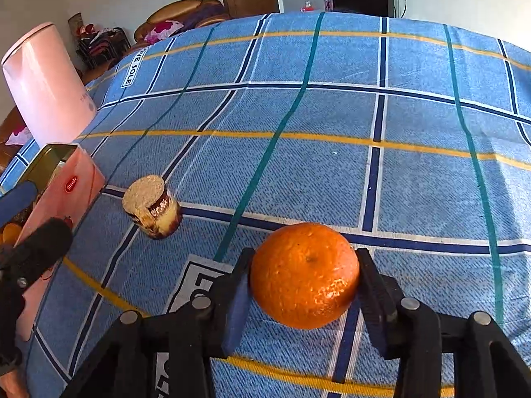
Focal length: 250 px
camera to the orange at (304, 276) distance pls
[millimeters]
About 89 mm.
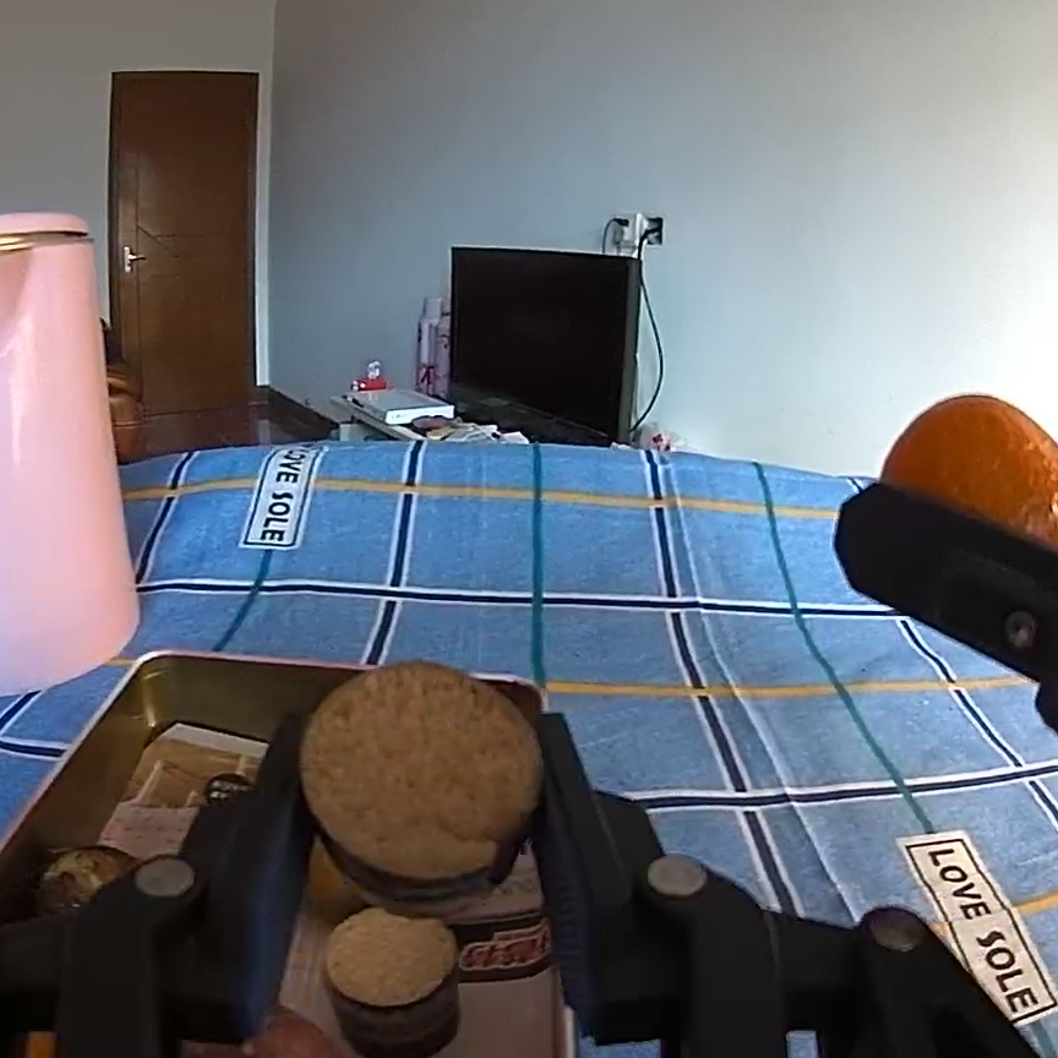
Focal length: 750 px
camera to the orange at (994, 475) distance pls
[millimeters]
About 91 mm.
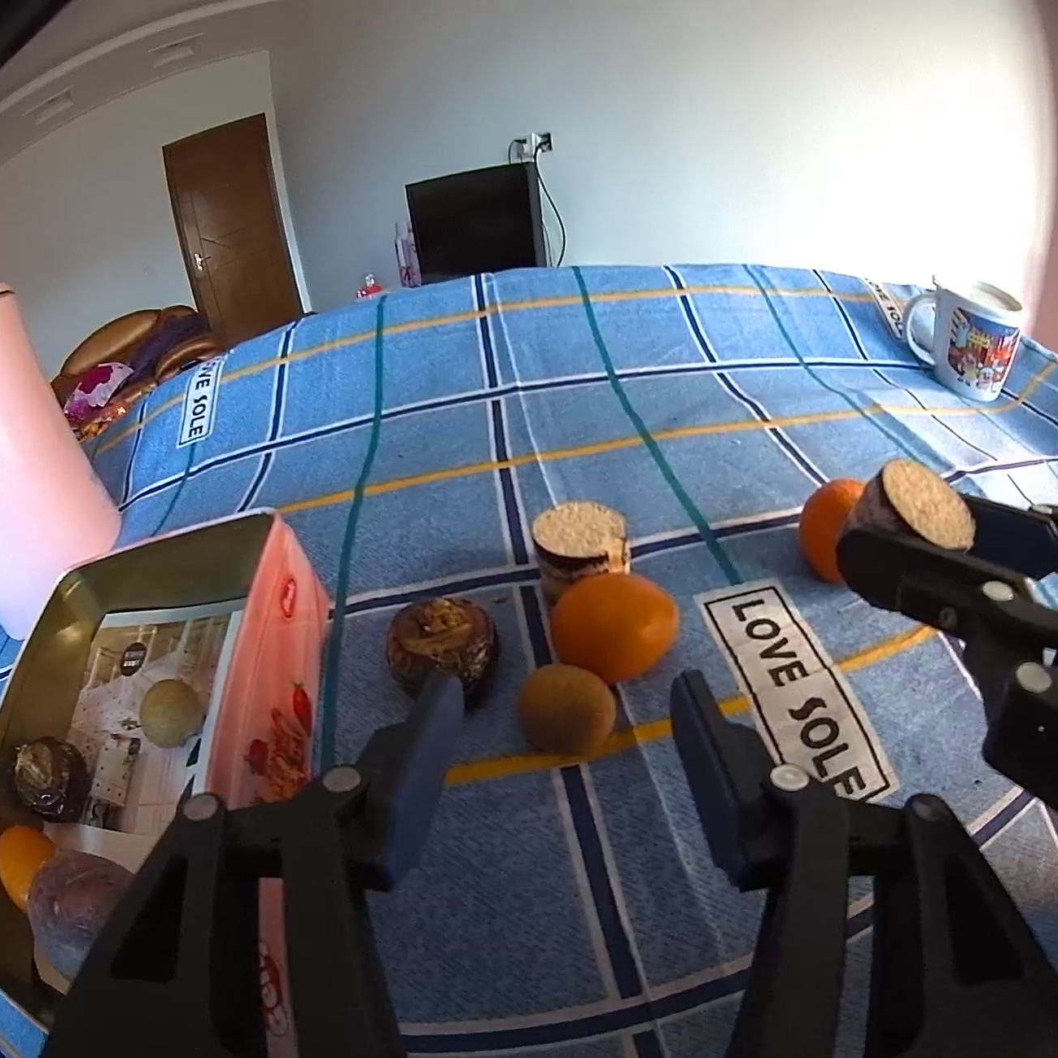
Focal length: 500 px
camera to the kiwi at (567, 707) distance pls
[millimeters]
About 128 mm.
